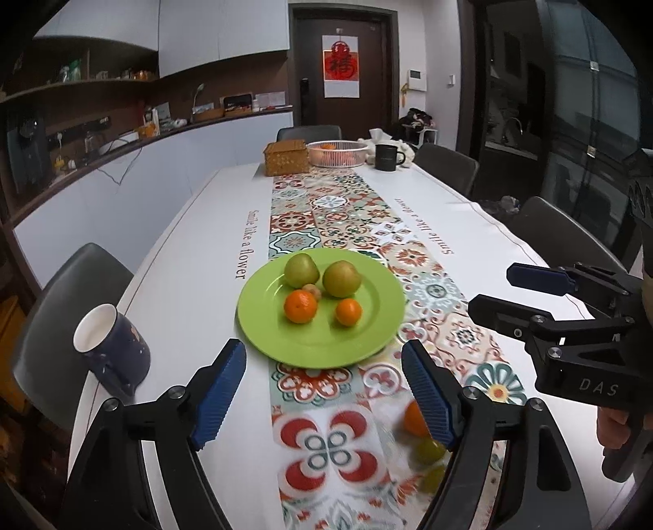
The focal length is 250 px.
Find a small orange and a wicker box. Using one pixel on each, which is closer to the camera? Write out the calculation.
Small orange: pixel (300, 306), depth ≈ 29.0 cm
Wicker box: pixel (286, 157), depth ≈ 80.4 cm
Depths: 29.0 < 80.4
Closer to the camera: small orange
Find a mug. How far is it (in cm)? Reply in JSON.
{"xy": [116, 352], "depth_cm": 19.8}
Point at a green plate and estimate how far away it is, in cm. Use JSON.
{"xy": [320, 343], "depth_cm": 28.3}
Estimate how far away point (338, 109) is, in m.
1.953
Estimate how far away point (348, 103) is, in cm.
192.9
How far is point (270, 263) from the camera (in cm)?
38.3
